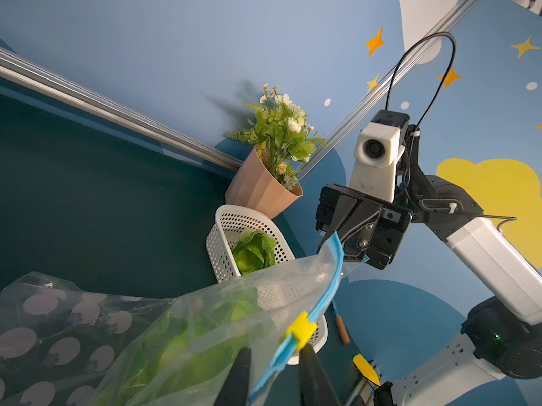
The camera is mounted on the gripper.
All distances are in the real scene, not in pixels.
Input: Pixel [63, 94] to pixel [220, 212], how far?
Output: about 32.1 cm
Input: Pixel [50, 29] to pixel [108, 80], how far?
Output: about 9.2 cm
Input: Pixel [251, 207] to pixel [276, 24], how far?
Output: about 40.5 cm
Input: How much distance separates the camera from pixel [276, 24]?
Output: about 53.6 cm
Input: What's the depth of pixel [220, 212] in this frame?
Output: about 49.1 cm
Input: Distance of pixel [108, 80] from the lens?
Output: about 46.9 cm
